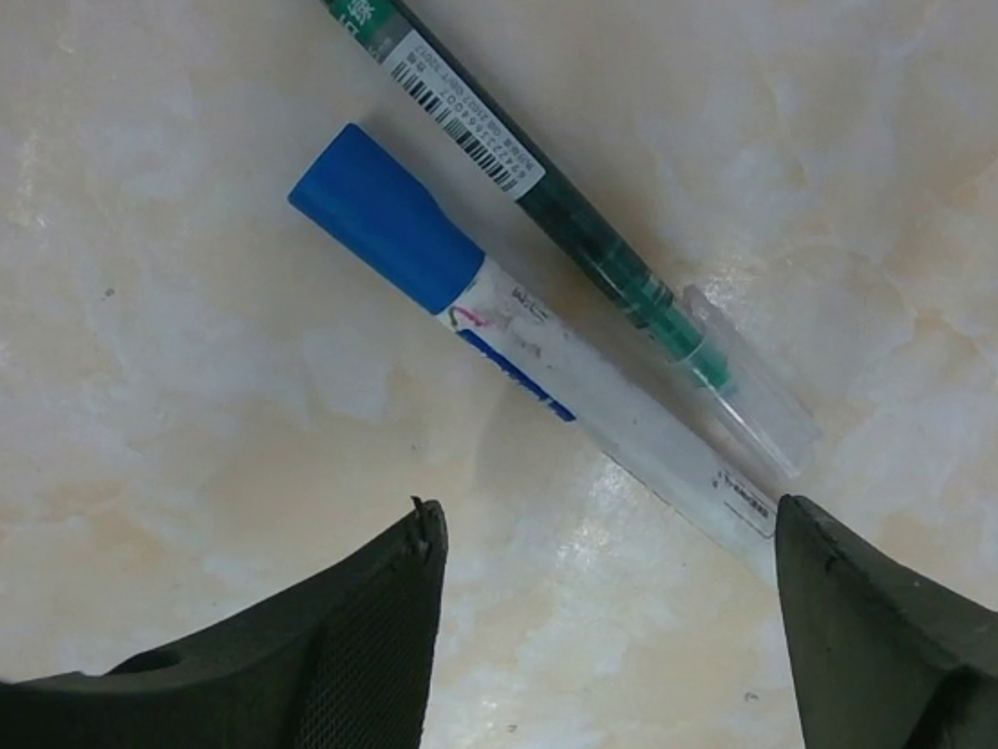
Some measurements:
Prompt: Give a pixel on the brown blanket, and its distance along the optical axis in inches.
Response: brown blanket not found

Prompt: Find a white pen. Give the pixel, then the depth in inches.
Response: 597,406, 5.8 inches

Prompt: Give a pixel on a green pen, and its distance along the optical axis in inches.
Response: 472,132, 5.0 inches

